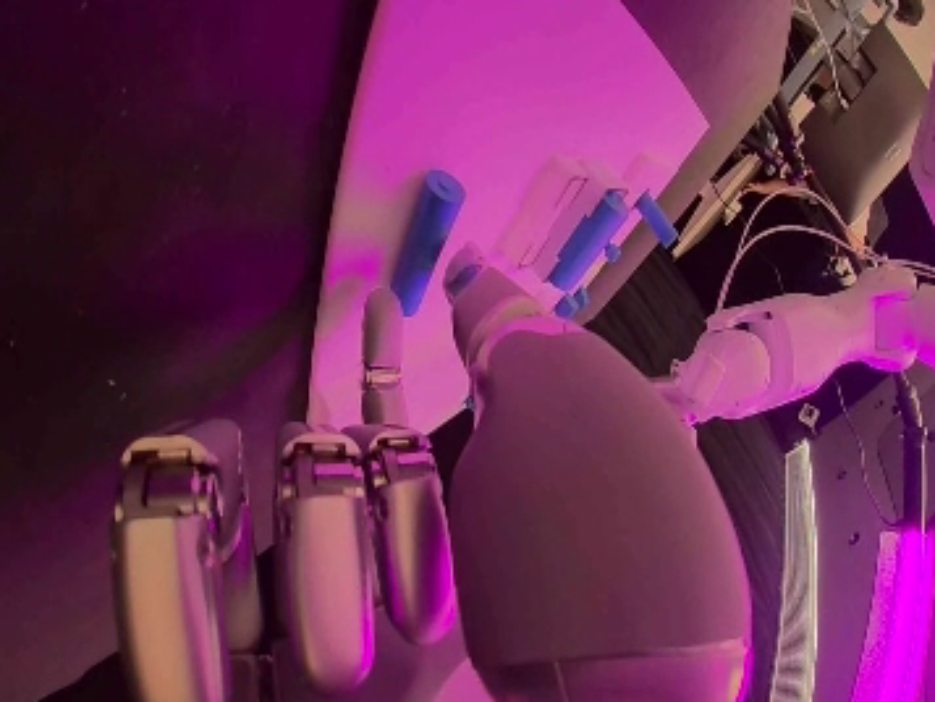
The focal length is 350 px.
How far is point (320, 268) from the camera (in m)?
0.115
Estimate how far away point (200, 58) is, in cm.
4.7
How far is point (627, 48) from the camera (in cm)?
11.8
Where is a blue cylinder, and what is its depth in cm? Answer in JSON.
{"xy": [593, 231], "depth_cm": 18.7}
